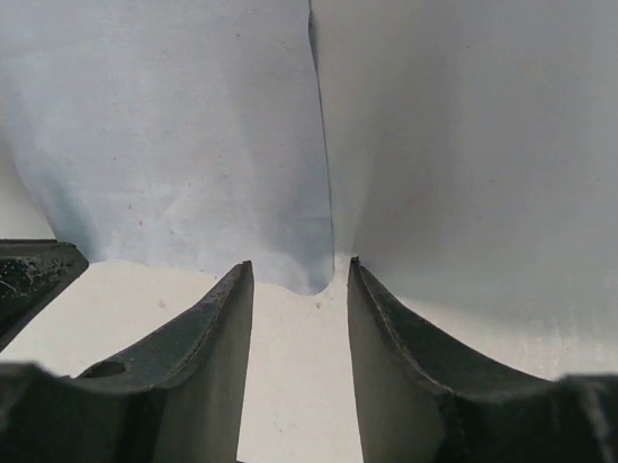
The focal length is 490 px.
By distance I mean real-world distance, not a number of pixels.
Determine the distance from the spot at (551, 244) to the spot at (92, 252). 176 millimetres
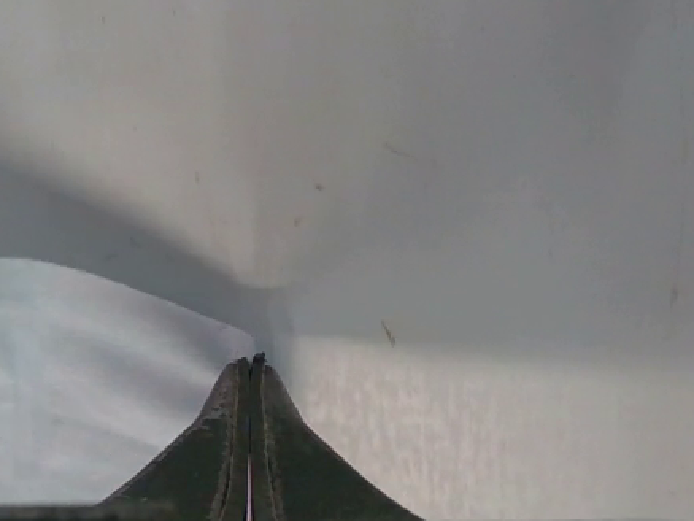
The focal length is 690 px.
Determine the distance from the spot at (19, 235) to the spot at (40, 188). 14 millimetres
